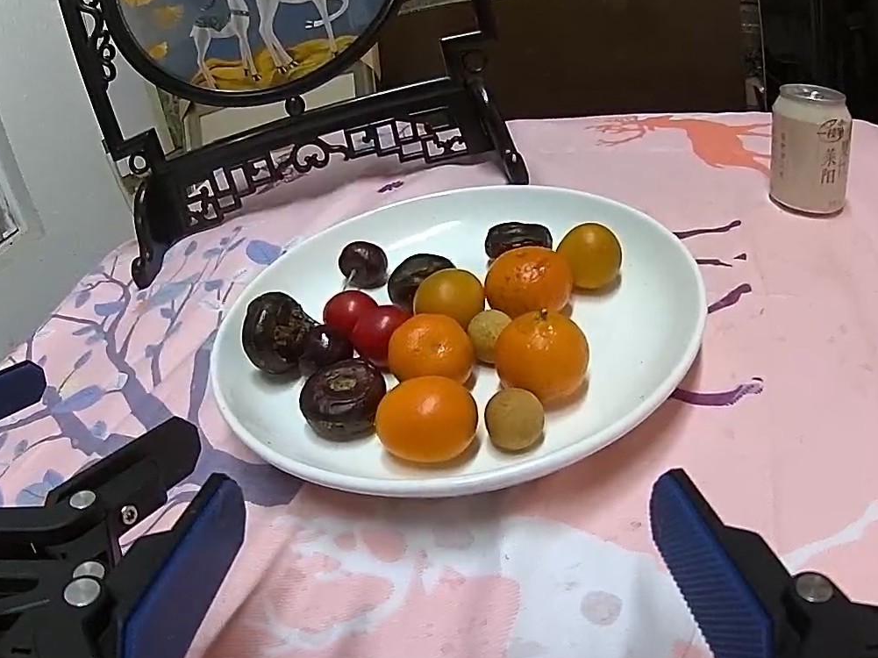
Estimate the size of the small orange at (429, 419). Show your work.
Real size ≈ 4.0 cm
Opposite edges: (375, 419), (477, 419)
Size in the image = 477 − 375 = 102 px
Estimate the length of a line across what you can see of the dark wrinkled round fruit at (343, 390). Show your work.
Real size ≈ 3.9 cm
Opposite edges: (327, 439), (354, 359)
Size in the image = √((354 − 327)² + (439 − 359)²) = 84 px
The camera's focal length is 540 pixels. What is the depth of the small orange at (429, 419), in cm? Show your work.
Distance from the camera = focal length × real size ÷ size in the image = 540 × 4.0 ÷ 102 = 21.2 cm
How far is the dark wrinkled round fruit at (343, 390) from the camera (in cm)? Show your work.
Distance from the camera = focal length × real size ÷ size in the image = 540 × 3.9 ÷ 84 = 25.1 cm
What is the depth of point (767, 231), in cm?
32.3
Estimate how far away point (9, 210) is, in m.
1.00
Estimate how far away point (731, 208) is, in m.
0.36
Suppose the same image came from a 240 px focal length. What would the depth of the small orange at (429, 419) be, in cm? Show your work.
Distance from the camera = focal length × real size ÷ size in the image = 240 × 4.0 ÷ 102 = 9.4 cm
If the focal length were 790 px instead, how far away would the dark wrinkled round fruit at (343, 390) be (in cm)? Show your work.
Distance from the camera = focal length × real size ÷ size in the image = 790 × 3.9 ÷ 84 = 36.7 cm
